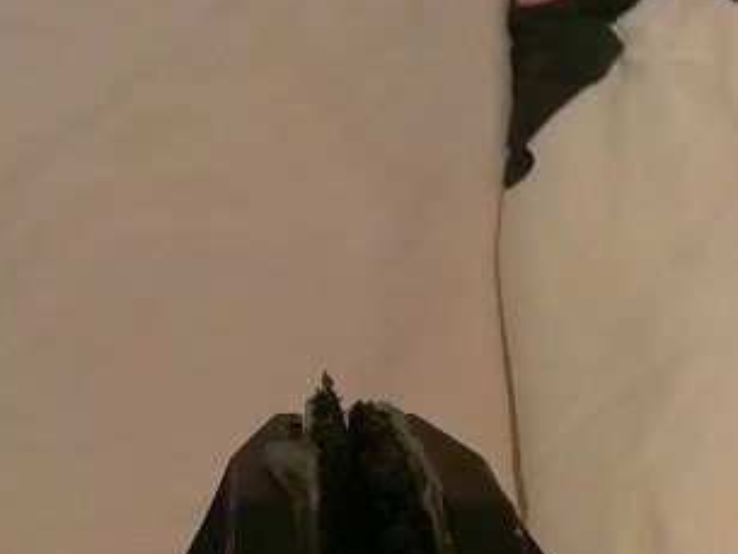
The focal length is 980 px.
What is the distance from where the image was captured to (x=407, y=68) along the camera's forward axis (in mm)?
439

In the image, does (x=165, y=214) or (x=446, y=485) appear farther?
(x=165, y=214)

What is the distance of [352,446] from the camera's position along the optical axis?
9.3 cm

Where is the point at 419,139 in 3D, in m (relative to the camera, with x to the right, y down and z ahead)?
(0.020, -0.057, 0.418)

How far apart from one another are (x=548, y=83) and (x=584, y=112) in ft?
0.080

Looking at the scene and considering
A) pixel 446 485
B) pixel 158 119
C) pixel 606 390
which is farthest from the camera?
pixel 158 119

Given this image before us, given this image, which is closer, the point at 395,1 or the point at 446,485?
the point at 446,485

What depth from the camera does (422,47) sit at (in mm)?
447

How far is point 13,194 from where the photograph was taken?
38.7 cm

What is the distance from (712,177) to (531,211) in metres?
0.065

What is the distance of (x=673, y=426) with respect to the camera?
1.054ft

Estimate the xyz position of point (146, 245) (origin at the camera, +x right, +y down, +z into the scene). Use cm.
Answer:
(-8.8, -1.2, 38.1)

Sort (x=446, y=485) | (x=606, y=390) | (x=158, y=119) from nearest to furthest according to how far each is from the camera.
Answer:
(x=446, y=485)
(x=606, y=390)
(x=158, y=119)

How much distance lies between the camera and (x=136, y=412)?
1.125 feet

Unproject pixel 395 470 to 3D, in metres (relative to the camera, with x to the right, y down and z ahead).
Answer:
(0.002, 0.017, 0.086)

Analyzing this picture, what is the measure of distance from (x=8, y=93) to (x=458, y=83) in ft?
0.642

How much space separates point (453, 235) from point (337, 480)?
310 millimetres

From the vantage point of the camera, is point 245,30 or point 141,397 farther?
point 245,30

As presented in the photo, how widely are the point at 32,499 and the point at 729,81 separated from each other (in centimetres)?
30.5

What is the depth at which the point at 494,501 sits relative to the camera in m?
0.084

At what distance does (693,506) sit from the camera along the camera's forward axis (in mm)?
306

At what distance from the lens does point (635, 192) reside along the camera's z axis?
37.5 centimetres

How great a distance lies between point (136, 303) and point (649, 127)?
0.207 metres
